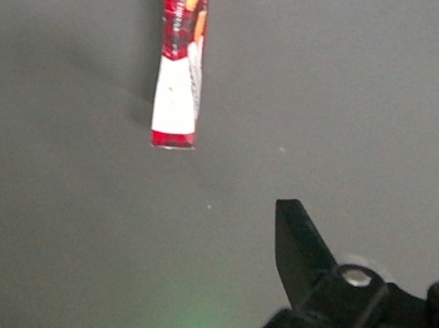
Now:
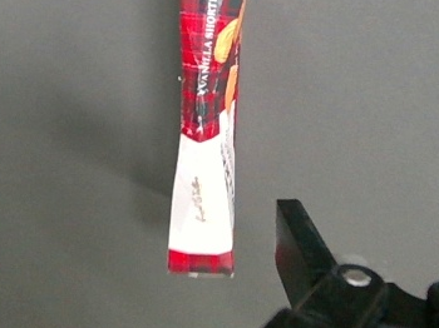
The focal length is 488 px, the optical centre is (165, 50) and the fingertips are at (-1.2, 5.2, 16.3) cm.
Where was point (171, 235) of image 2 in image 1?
[153, 121]
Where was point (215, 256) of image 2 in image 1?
[182, 135]
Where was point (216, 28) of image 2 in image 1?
out of view
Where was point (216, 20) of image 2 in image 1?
out of view
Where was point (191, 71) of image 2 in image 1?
[169, 15]
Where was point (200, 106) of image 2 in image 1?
[175, 38]
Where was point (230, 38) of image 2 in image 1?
out of view
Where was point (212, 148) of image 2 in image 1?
[183, 66]
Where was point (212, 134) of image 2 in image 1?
[183, 57]
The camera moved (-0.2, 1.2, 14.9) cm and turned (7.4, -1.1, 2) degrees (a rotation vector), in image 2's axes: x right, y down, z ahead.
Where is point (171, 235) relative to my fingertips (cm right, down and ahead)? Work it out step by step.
In image 1: (153, 121)
Lens distortion: small
Without the rotation = (153, 121) rotated by (-7.4, 1.1, -2) degrees = (166, 187)
Disparity in y = 187 - 235 = -48 px
Pixels from centre = 187 - 50 = 137 px
Depth = (focal length * move down - pixels from centre * move ahead) / disparity = (488 * 1.2 - 137 * 14.9) / (-48) = (585.6 - 2041.3) / (-48) = -1455.7 / (-48) = 30.3 cm
Right of the camera: about 0.4 cm
Down from the camera: about 11.6 cm
From the fingertips = (right, down, depth) - fingertips = (0.4, 11.6, 30.3) - (-1.2, 5.2, 16.3) = (1.6, 6.4, 14.0) cm
If I closed now, would that point be between the fingertips? no
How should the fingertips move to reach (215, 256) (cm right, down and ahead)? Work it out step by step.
In image 1: (182, 135)
Lens distortion: small
Without the rotation = (182, 135) rotated by (-7.4, 1.1, -2) degrees = (196, 201)
Disparity in y = 201 - 256 = -55 px
Pixels from centre = 201 - 50 = 151 px
Depth = (focal length * move down - pixels from centre * move ahead) / disparity = (488 * 1.2 - 151 * 14.9) / (-55) = (585.6 - 2249.9) / (-55) = -1664.3 / (-55) = 30.3 cm
Right of the camera = (x - centre x) * depth / focal length = (215 - 165) * 30.3 / 488 = 3.1 cm
Down from the camera = (y - centre y) * depth / focal length = (256 - 50) * 30.3 / 488 = 12.8 cm
From the fingertips = (right, down, depth) - fingertips = (3.1, 12.8, 30.3) - (-1.2, 5.2, 16.3) = (4.3, 7.6, 14.0) cm
If I closed now, would that point be between the fingertips? no
